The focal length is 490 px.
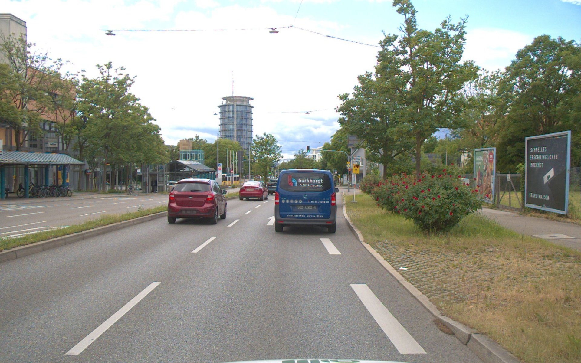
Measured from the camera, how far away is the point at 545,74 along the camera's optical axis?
4860cm

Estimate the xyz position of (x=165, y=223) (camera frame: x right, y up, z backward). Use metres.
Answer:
(-4.52, -1.50, -16.99)

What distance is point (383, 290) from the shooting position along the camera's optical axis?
7010mm

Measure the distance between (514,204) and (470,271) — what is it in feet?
65.9

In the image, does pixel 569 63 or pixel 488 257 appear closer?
pixel 488 257

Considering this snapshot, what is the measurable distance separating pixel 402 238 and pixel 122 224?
820cm

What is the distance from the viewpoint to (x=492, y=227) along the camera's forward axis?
14083mm

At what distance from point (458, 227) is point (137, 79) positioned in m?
49.4

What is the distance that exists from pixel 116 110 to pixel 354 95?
30407 millimetres

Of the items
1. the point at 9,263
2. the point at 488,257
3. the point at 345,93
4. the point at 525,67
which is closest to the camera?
the point at 9,263

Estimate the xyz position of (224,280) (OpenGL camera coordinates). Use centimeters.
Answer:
(-109, -151, -760)

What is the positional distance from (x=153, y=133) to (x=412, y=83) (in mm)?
55529

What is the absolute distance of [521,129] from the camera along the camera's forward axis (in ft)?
174

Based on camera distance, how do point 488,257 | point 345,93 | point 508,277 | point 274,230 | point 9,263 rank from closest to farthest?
1. point 508,277
2. point 9,263
3. point 488,257
4. point 274,230
5. point 345,93

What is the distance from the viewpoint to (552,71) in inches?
1901

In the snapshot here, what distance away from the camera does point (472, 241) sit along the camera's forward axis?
11408 millimetres

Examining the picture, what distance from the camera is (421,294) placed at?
22.1 ft

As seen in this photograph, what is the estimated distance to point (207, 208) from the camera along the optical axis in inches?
629

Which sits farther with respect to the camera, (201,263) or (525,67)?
(525,67)

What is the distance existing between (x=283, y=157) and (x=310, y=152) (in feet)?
21.4

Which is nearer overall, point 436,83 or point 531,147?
point 436,83

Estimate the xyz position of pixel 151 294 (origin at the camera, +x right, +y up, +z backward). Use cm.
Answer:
(-195, -149, -660)

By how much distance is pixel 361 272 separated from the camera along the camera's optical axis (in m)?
8.50
